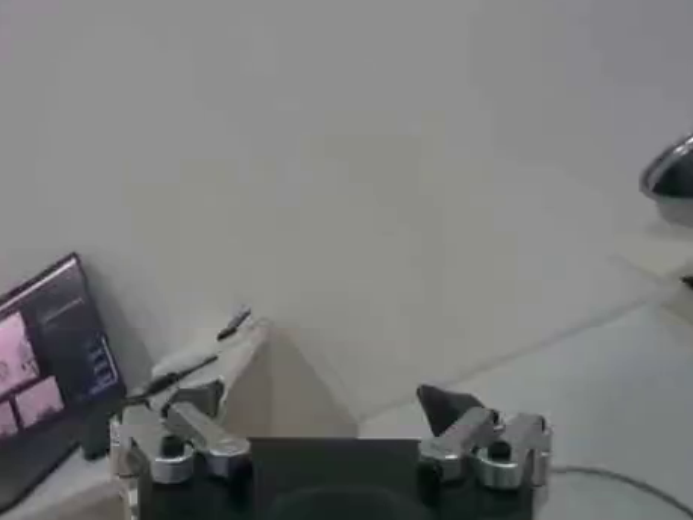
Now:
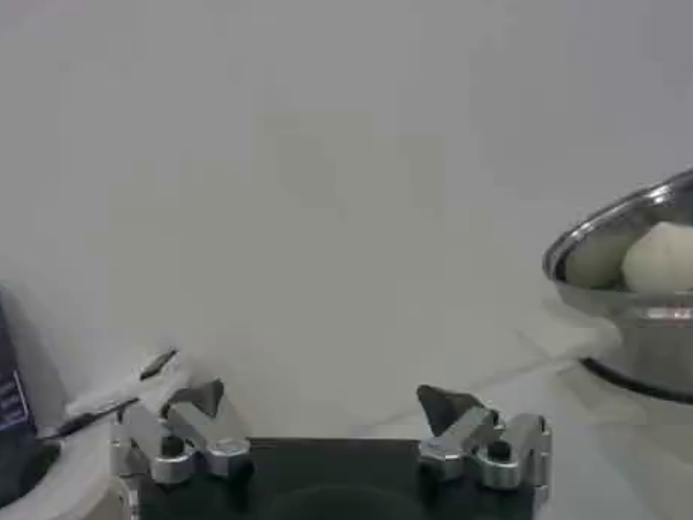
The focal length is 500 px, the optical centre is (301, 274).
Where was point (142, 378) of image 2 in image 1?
[220, 338]
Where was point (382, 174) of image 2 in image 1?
[451, 116]
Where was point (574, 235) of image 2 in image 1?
[675, 153]
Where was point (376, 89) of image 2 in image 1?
[441, 25]
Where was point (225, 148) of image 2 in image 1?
[287, 105]
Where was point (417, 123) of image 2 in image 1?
[487, 57]
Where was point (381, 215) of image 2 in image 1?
[451, 159]
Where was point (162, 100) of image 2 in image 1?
[221, 62]
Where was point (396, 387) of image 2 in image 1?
[475, 339]
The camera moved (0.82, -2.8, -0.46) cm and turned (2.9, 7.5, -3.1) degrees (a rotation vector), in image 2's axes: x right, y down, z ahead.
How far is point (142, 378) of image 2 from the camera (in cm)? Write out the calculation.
Match in image 1: (220, 338)
Lens distortion: small
Corrected for the turn = (220, 338) rotated by (-2.9, -7.5, 3.1) degrees = (146, 360)
Disparity in y = 360 - 378 = -18 px
Pixels from centre = 360 - 274 = 86 px
Depth = (focal length · move down - pixels from centre · move ahead) / disparity = (500 · (-2.8) - 86 · (-0.46)) / (-18) = (-1400 - (-39.56)) / (-18) = -1360.44 / (-18) = 75.6 cm
